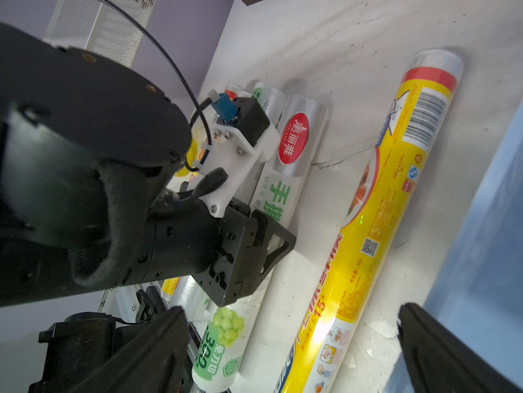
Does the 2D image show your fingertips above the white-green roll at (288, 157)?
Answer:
no
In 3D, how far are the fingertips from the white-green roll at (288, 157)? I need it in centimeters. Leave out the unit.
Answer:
17.5
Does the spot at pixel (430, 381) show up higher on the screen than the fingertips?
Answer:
no
